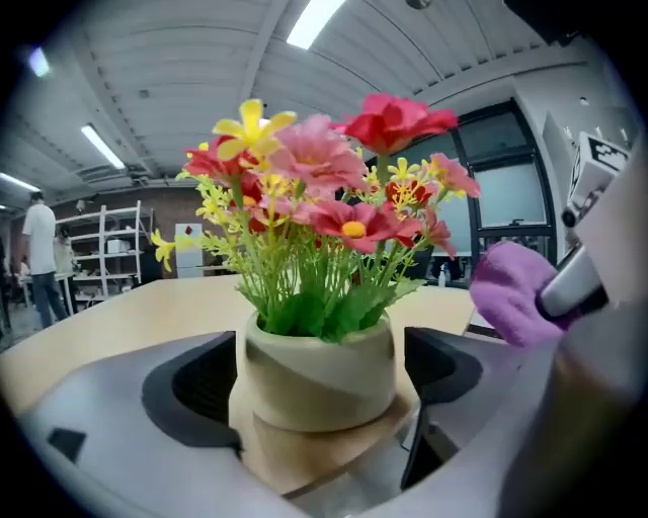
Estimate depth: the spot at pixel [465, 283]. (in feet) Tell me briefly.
It's about 5.4 feet away.
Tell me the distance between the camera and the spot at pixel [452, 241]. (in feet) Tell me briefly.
Somewhere near 5.7 feet.
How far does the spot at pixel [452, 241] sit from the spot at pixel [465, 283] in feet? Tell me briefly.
Best guess: 2.0 feet.
